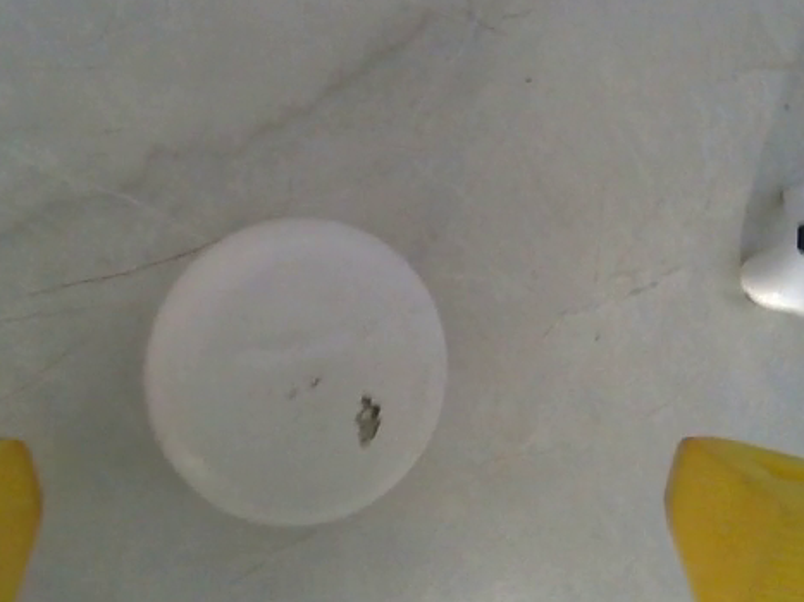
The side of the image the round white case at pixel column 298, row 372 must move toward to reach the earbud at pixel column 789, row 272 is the right.
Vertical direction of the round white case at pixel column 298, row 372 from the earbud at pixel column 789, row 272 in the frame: down
